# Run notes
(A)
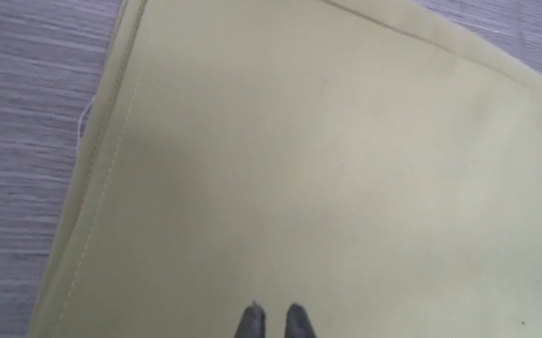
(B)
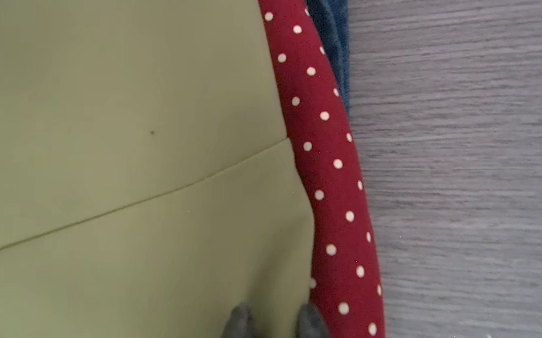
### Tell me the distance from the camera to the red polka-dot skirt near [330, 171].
The estimated depth of the red polka-dot skirt near [330, 171] from the camera is 4.5 inches.

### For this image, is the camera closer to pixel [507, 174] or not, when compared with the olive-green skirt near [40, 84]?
no

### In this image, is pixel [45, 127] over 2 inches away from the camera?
yes

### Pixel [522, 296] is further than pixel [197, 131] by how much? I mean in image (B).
Seen from the camera, pixel [522, 296] lies further off than pixel [197, 131] by about 1.1 inches.

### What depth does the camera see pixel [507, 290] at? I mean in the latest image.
Pixel [507, 290] appears at a camera distance of 5.5 inches.

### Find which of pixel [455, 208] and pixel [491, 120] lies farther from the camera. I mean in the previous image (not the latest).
Between pixel [455, 208] and pixel [491, 120], the greater distance from the camera belongs to pixel [491, 120].

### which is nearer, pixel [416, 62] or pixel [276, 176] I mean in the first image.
Of pixel [416, 62] and pixel [276, 176], nearest the camera position is pixel [276, 176].

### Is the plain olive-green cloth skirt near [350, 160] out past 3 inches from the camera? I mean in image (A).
yes

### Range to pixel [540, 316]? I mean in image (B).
In camera coordinates, pixel [540, 316] has a depth of 5.4 inches.

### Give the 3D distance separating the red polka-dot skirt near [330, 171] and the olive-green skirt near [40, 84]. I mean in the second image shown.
In the real scene, the red polka-dot skirt near [330, 171] and the olive-green skirt near [40, 84] are separated by 3.9 inches, point to point.

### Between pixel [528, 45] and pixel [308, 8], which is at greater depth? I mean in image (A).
Between pixel [528, 45] and pixel [308, 8], the more distant from the lens is pixel [528, 45].

